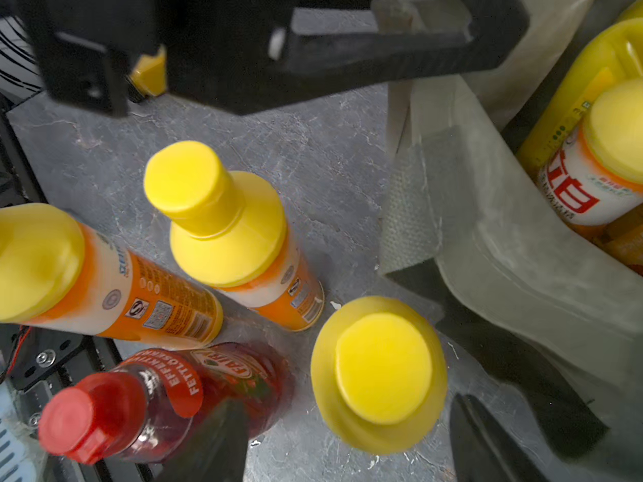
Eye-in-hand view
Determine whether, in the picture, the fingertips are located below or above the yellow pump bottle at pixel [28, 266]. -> below
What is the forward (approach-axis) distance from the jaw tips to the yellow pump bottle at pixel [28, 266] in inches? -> 2.4
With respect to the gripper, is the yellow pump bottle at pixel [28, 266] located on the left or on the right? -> left
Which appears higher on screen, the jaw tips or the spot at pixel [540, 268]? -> the spot at pixel [540, 268]
